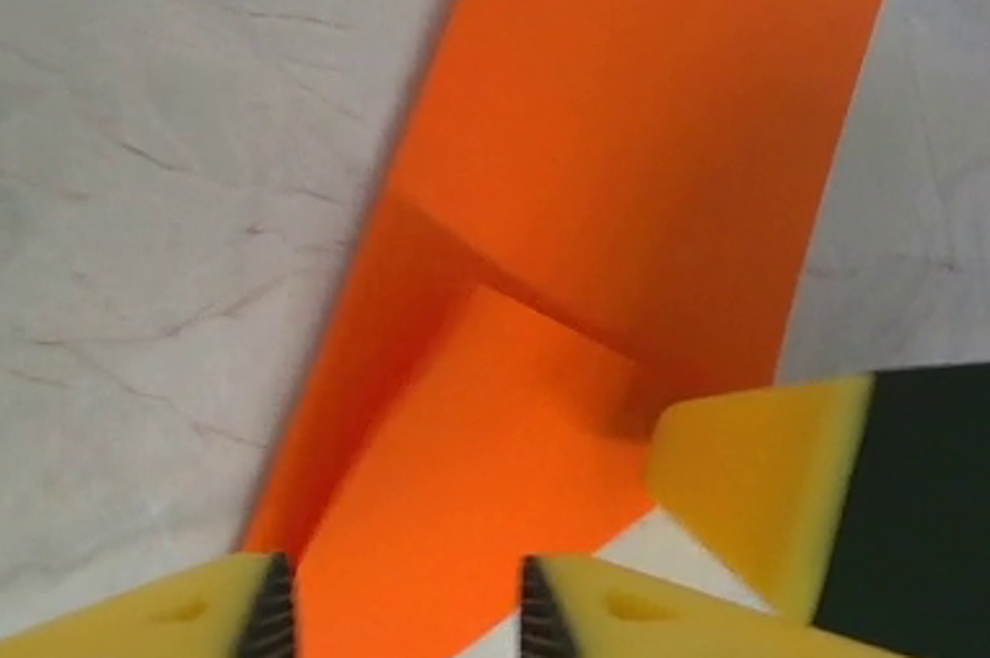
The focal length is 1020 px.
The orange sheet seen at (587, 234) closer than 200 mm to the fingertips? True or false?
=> true
